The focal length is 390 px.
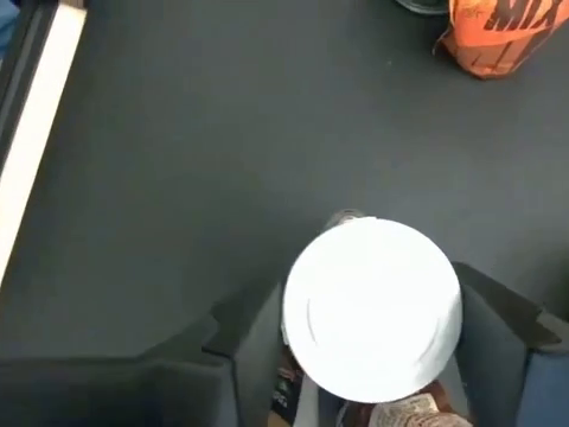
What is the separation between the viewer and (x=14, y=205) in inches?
8.35

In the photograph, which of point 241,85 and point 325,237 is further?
point 241,85

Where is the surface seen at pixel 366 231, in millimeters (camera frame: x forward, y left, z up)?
(93, -20, -5)

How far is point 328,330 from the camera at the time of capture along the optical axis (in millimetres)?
90

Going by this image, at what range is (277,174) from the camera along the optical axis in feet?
0.666

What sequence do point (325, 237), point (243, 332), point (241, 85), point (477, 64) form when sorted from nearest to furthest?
point (243, 332) → point (325, 237) → point (477, 64) → point (241, 85)

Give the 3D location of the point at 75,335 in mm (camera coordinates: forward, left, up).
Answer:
(208, 108, -63)

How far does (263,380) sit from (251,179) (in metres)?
0.132

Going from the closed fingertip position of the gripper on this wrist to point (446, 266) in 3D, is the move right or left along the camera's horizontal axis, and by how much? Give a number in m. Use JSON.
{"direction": "right", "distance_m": 0.019}

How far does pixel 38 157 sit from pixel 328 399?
0.645 feet

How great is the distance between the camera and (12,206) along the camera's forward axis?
0.695ft

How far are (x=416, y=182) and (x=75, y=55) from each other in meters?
0.197

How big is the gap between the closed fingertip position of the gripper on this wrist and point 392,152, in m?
0.110

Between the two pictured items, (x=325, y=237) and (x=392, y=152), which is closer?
(x=325, y=237)

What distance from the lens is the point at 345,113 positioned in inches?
7.94

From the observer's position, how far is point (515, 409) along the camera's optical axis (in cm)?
6.4

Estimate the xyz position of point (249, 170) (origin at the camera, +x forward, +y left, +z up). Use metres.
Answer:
(0.205, 0.018, 0.023)

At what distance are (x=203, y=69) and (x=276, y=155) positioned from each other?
0.203 ft

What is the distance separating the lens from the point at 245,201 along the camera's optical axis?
0.204 meters

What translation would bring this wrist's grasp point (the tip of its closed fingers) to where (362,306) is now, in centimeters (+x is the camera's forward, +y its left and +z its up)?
(-1.8, 0.1, -0.3)

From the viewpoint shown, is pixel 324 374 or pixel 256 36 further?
pixel 256 36

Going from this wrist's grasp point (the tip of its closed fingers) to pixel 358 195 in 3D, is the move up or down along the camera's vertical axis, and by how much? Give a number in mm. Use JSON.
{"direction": "up", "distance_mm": 29}

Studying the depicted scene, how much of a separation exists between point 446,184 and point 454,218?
18 millimetres

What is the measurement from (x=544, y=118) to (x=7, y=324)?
0.991 ft

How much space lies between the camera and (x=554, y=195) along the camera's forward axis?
18.8 cm

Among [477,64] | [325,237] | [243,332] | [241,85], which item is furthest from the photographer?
[241,85]

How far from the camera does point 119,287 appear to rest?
0.680 feet
